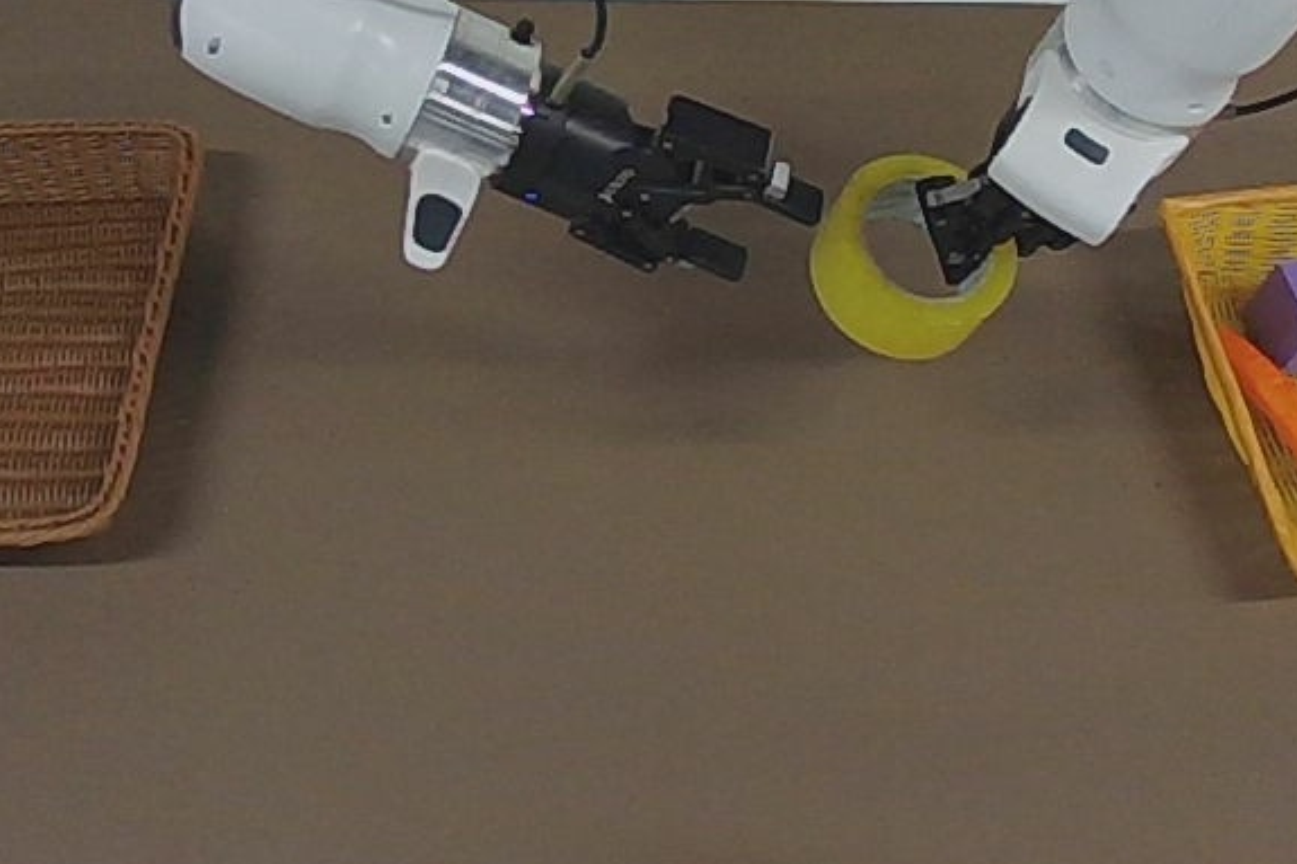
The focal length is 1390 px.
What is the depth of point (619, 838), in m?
0.83
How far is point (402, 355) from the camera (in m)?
1.02
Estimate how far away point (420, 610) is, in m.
0.91
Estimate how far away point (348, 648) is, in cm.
89.3
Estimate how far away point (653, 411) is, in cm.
99.7
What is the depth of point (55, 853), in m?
0.82
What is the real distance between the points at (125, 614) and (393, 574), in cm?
17.2
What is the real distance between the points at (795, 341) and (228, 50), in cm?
49.6
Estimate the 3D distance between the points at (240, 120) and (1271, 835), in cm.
92.5
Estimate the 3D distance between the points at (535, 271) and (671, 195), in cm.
35.3
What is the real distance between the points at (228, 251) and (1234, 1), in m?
0.79
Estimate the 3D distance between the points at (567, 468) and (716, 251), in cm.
23.1
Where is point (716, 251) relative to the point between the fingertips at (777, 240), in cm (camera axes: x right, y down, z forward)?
-3.5, 0.6, 3.1
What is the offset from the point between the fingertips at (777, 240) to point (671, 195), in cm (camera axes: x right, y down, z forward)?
-5.9, -2.3, -5.4
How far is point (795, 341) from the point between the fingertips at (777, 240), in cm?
25.0
